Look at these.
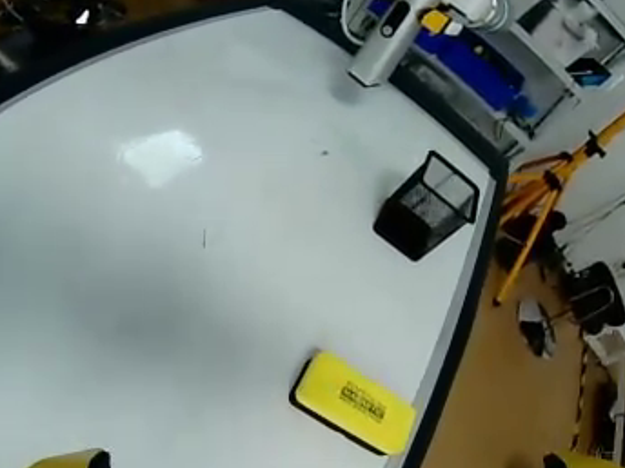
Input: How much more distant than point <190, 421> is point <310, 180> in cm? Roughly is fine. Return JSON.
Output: {"answer_cm": 20}
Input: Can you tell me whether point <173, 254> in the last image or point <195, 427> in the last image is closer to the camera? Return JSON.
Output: {"answer": "point <195, 427> in the last image"}
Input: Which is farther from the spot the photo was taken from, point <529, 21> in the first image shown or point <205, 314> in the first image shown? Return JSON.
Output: {"answer": "point <529, 21> in the first image shown"}
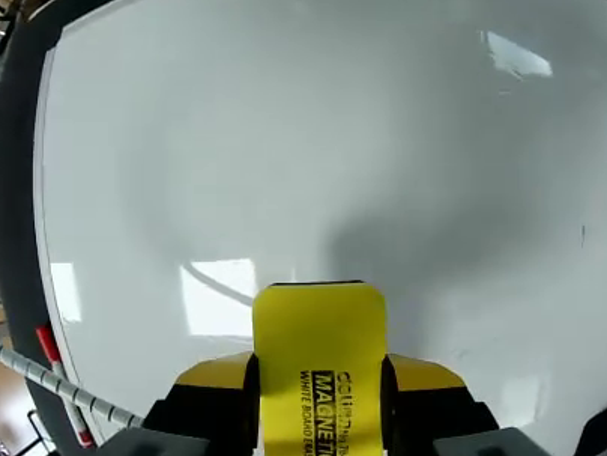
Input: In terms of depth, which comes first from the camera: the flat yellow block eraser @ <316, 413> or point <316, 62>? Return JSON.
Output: {"answer": "flat yellow block eraser @ <316, 413>"}
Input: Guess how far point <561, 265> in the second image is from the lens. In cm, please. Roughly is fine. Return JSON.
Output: {"answer_cm": 17}
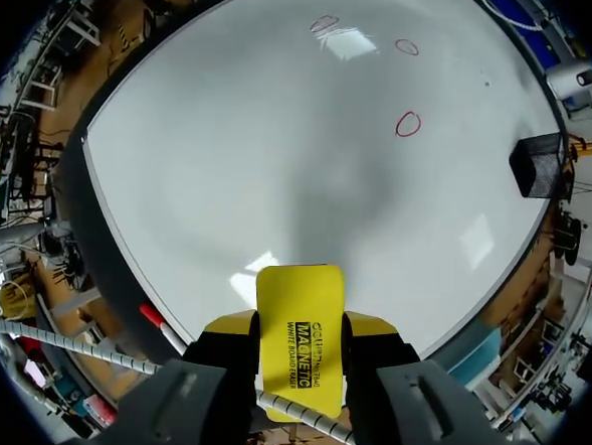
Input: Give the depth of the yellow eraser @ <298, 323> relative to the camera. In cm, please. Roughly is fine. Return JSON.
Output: {"answer_cm": 10}
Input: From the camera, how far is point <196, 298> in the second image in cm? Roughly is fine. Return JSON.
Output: {"answer_cm": 20}
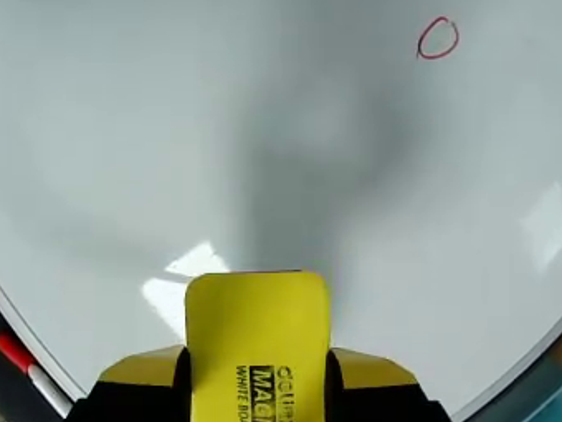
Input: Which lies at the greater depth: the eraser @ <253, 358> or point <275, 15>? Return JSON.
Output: {"answer": "point <275, 15>"}
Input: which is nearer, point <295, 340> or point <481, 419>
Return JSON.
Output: {"answer": "point <295, 340>"}
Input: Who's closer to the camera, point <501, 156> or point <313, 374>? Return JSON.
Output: {"answer": "point <313, 374>"}
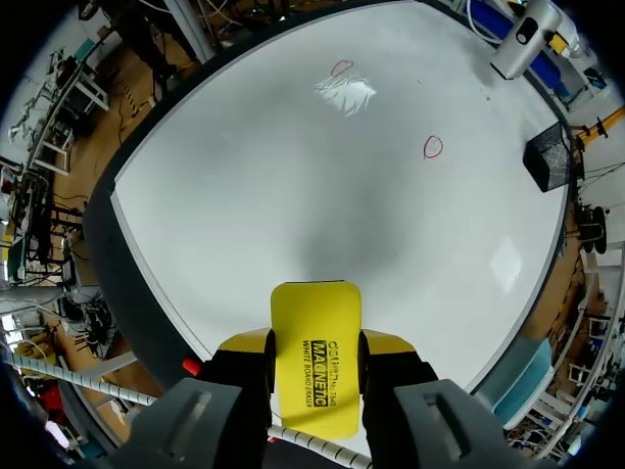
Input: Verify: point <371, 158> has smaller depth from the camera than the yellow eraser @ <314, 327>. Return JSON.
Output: {"answer": false}
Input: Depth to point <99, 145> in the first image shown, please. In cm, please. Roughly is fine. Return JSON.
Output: {"answer_cm": 35}
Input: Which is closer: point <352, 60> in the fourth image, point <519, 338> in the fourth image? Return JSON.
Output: {"answer": "point <352, 60> in the fourth image"}
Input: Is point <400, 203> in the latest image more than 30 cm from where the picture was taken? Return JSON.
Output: {"answer": false}
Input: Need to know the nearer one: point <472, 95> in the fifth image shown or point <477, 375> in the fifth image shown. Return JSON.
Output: {"answer": "point <477, 375> in the fifth image shown"}
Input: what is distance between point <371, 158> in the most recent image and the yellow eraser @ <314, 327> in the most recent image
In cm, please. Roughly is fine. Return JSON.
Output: {"answer_cm": 18}
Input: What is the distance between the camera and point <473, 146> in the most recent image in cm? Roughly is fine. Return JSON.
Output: {"answer_cm": 21}
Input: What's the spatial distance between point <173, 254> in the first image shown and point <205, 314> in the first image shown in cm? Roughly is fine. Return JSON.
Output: {"answer_cm": 6}
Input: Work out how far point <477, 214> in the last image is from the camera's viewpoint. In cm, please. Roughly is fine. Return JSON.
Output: {"answer_cm": 20}
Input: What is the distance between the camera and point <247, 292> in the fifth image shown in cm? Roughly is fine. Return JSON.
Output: {"answer_cm": 20}
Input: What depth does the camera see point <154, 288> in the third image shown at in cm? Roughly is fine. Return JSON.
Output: {"answer_cm": 21}
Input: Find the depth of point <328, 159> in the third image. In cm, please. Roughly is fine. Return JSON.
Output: {"answer_cm": 19}
